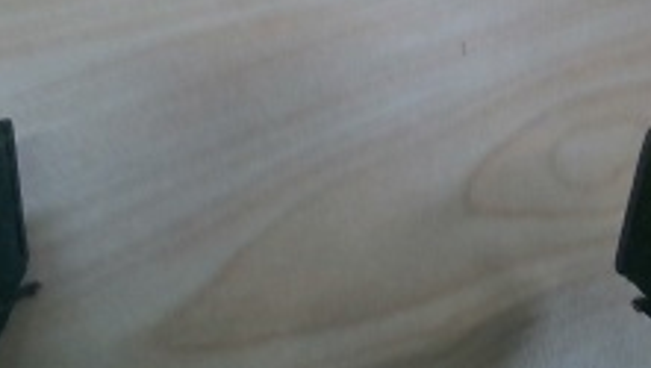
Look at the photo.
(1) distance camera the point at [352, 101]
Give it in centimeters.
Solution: 13.0 centimeters
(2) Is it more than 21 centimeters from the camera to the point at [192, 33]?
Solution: No
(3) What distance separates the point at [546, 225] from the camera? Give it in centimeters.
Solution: 13.4 centimeters
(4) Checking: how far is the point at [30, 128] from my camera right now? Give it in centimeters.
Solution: 11.2 centimeters
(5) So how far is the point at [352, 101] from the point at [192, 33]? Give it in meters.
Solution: 0.035 meters
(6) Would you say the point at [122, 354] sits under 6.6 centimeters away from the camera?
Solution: No
